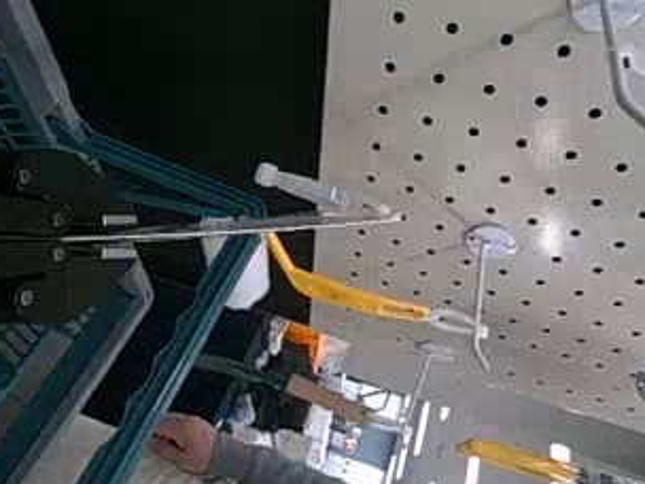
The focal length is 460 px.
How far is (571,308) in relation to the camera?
366 mm

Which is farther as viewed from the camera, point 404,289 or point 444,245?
point 404,289

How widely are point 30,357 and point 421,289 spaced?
12.26 inches

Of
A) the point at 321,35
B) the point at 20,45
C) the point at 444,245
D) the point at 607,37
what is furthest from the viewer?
the point at 444,245

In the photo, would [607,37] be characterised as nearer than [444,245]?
Yes

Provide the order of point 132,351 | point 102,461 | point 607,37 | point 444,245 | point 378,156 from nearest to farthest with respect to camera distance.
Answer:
1. point 102,461
2. point 607,37
3. point 378,156
4. point 444,245
5. point 132,351

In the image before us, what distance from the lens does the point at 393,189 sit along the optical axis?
337 mm

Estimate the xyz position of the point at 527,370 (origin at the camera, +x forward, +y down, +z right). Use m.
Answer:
(0.447, 0.126, 0.200)

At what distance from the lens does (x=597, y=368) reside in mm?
411

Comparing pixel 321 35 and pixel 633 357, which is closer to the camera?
pixel 321 35

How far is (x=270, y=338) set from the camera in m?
1.490

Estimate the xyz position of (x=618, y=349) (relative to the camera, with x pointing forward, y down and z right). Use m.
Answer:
(0.382, 0.090, 0.248)

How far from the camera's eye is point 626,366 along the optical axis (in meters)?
0.396

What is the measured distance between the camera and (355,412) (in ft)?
1.434

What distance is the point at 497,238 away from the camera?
335mm

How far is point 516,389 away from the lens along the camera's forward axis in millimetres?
480

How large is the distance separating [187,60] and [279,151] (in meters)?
0.093

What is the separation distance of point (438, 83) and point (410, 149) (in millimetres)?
51

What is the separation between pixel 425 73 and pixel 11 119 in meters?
0.234

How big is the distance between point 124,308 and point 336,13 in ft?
0.884

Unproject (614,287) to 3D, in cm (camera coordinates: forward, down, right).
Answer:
(33.5, 3.3, 21.4)

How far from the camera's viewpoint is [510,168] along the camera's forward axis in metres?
0.292
